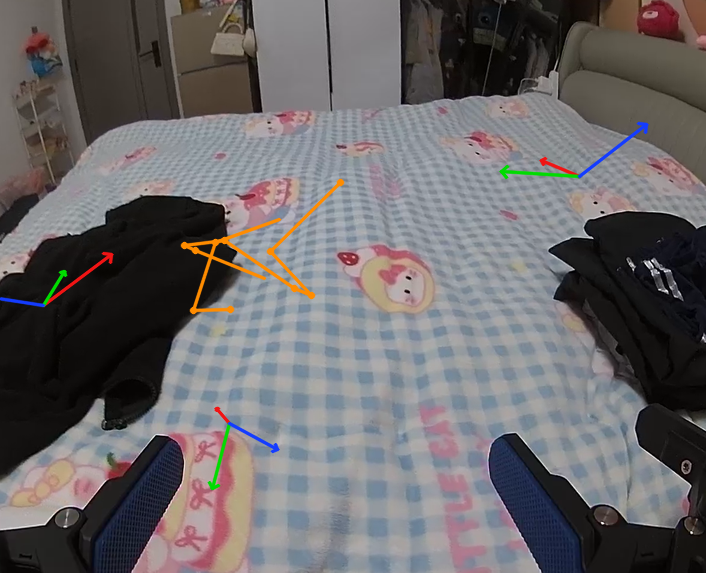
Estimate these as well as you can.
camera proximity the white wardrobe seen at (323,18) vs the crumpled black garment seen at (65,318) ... The crumpled black garment.
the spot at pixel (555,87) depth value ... 47.6 in.
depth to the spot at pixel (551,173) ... 28.5 in.
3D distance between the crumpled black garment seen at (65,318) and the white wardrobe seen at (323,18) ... 78.8 in.
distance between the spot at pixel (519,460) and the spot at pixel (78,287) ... 20.1 in.
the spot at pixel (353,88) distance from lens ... 74.2 in.
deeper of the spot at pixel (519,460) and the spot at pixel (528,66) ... The spot at pixel (528,66).
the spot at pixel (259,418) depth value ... 11.2 in.
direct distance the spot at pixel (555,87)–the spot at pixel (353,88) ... 42.9 in.
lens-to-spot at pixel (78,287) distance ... 15.5 in.
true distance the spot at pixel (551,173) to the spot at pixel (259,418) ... 30.4 in.
